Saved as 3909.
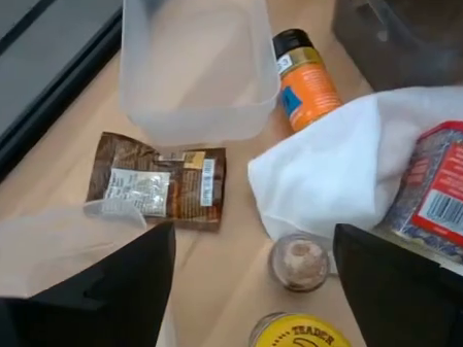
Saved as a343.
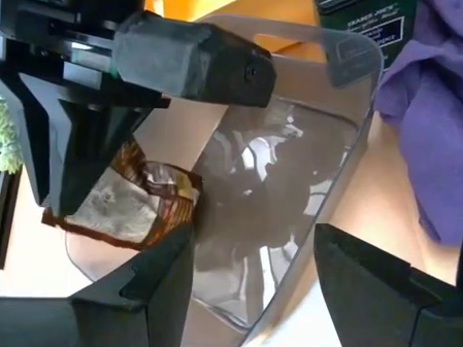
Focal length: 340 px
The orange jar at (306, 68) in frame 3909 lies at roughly 29.1 cm from the camera.
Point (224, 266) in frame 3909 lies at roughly 27.4 cm from the camera.
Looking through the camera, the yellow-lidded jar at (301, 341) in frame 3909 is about 15.4 cm away.
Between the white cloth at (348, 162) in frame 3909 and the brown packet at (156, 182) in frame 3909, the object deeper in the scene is the brown packet.
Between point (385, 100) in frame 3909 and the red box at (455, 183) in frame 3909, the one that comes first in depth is the red box at (455, 183) in frame 3909.
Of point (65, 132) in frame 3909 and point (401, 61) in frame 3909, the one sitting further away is point (65, 132) in frame 3909.
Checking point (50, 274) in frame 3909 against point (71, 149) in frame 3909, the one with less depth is point (50, 274) in frame 3909.
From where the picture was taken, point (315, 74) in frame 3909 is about 28.8 cm away.
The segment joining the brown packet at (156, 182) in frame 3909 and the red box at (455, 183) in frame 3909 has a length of 21.6 cm.
